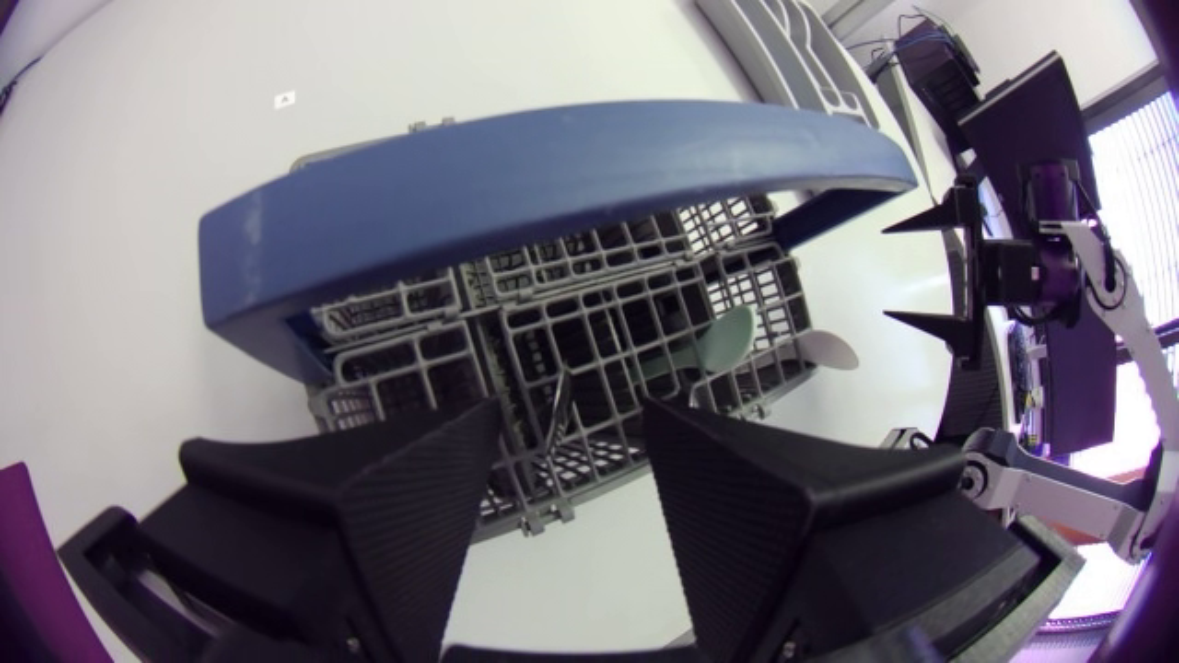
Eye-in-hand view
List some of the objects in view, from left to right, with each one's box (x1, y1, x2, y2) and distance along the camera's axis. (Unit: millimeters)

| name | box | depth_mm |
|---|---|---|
| gray dishwasher cutlery basket | [201, 101, 914, 540] | 148 |
| metal utensil | [543, 368, 573, 457] | 138 |
| green spoon | [630, 306, 755, 381] | 156 |
| white spoon | [779, 330, 858, 370] | 177 |

